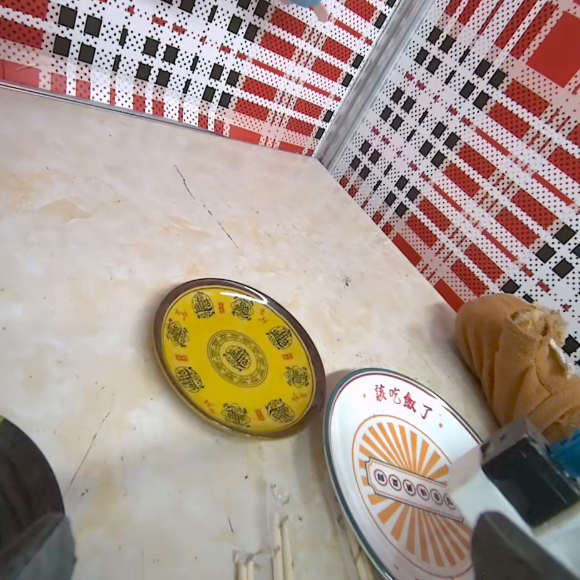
Query: Is the plate at (240, 362)'s width bigger than 23 centimeters?
Result: no
Query: Which lies at the greater depth: the shaggy tan plush toy at (507, 334) or the plate at (240, 362)? Answer in a sentence.
Result: That's the shaggy tan plush toy.
Query: How long would a straight line from the plate at (240, 362) to the shaggy tan plush toy at (507, 334) be in centimetres? Tell me briefly.
Result: Best guess: 29.5 centimeters.
